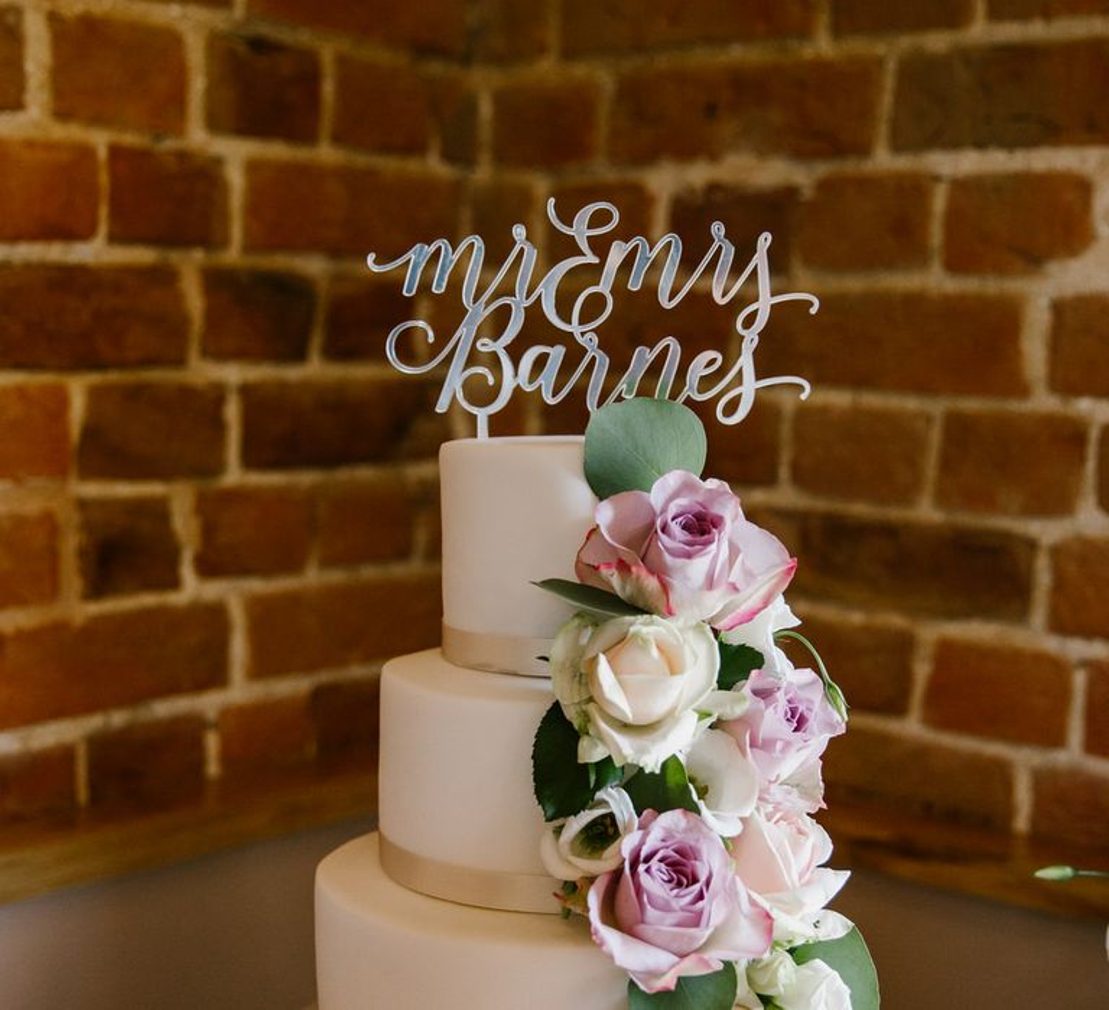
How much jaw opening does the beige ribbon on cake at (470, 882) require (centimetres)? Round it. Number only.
2
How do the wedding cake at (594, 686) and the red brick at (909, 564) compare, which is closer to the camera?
wedding cake
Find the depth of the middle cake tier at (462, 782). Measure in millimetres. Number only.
1051
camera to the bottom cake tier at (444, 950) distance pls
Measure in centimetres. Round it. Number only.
101
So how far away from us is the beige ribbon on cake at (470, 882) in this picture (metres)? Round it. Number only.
1.05
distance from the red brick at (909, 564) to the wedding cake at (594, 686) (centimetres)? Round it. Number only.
37
